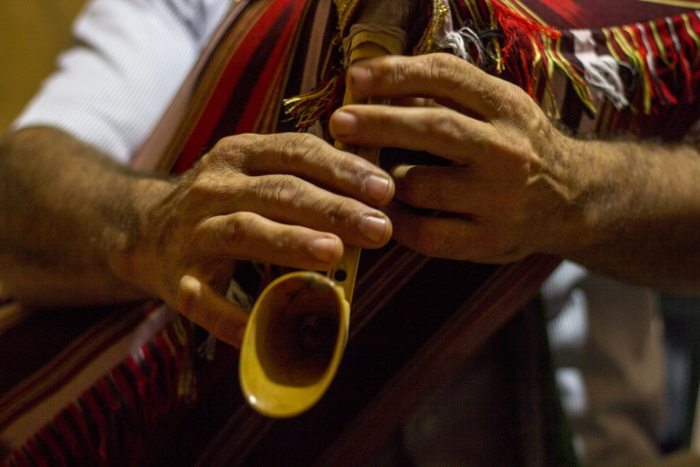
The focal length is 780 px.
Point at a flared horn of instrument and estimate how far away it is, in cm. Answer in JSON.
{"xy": [293, 343], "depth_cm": 46.8}
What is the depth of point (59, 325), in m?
0.67
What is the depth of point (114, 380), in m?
0.62
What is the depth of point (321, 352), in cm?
46.8
